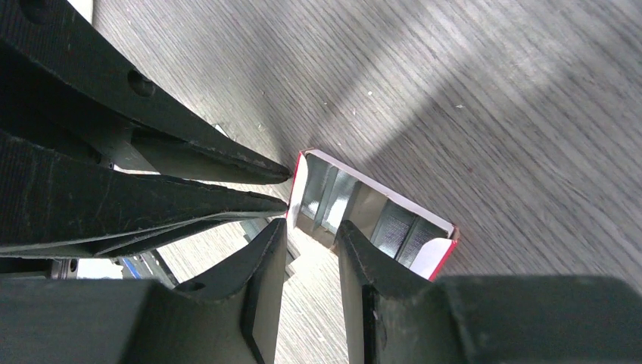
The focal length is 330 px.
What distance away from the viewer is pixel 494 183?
0.355 feet

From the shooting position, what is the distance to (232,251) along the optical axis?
0.720 ft

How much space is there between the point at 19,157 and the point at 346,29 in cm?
10.3

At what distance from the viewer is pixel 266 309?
0.089 meters

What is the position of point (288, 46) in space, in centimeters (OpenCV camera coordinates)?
(-1.2, -5.9, 13.7)

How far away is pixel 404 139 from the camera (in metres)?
0.122

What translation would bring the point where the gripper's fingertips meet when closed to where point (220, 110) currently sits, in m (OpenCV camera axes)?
(-0.049, -0.059, 0.028)

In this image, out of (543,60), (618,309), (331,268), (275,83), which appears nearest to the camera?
(618,309)

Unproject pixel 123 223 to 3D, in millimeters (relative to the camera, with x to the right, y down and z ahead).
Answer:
(-53, 10, 89)

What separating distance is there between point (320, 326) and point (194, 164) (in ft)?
0.397

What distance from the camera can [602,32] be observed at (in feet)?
0.267

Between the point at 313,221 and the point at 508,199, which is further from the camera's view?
the point at 313,221

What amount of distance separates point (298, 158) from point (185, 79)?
0.091 m

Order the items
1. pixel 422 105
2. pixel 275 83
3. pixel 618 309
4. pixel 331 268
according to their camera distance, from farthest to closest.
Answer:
1. pixel 331 268
2. pixel 275 83
3. pixel 422 105
4. pixel 618 309

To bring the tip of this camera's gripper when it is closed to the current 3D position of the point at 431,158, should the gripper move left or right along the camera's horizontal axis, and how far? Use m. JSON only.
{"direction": "right", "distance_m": 0.044}

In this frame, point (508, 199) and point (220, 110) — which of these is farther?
point (220, 110)

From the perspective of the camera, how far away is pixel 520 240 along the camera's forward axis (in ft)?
0.359

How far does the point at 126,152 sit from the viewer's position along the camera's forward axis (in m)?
0.116

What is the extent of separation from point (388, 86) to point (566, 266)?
0.273 feet

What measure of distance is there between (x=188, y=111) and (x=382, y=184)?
0.079m

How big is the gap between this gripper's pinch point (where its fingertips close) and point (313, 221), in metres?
0.006

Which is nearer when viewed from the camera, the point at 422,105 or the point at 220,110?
the point at 422,105

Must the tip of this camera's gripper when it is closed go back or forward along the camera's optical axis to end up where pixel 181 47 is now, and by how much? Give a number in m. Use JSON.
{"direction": "forward", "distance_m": 0.029}

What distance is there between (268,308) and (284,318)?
0.423 ft

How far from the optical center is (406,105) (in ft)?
0.383

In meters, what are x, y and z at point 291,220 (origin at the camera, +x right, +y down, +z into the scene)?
(-0.013, 0.017, 0.163)

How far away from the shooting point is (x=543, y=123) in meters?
0.095
